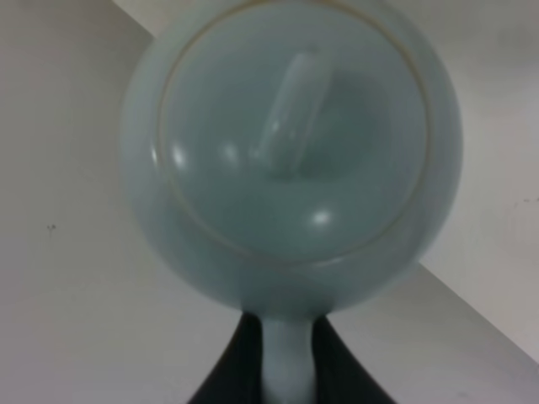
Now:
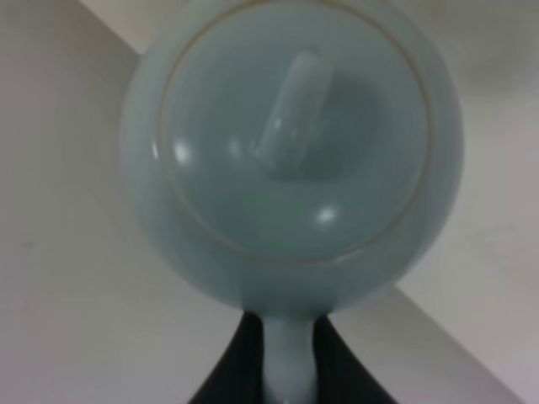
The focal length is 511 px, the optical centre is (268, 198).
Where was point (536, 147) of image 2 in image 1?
out of view
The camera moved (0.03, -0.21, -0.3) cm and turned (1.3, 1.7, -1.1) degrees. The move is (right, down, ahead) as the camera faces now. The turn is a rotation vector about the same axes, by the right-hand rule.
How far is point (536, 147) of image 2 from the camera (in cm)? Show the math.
Same point in image 1: out of view, so can't triangulate
Depth ~ 19.5 cm
